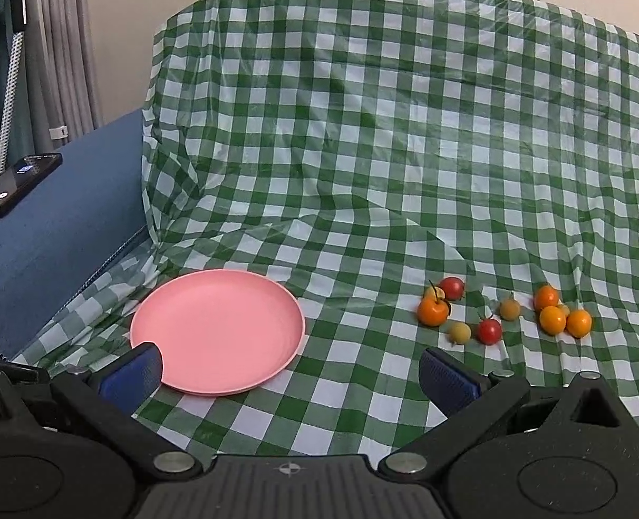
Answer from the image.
1. How far off is the blue cushion @ <21, 251> from whoever took this picture? (in millimetres)
~338 mm
2. what is distance of the phone @ <13, 185> to the camera
(in millimetres)
~373 mm
3. Please compute the straight-line distance between the phone @ <13, 185> and the bare pink plate @ <218, 332>. (in millimetres)
~321 mm
4. How do the surface at <228, 407> and the bare pink plate @ <218, 332> compare, which is closer to the camera?
the surface at <228, 407>
5. The surface at <66, 62> — depth? (in millimetres)
~801 mm
6. Is the gap between the camera and the surface at <70, 339> smaller than 200 mm?
no
7. What's the distance from my viewpoint to the surface at <203, 306>? (in millimetres)
~470 mm
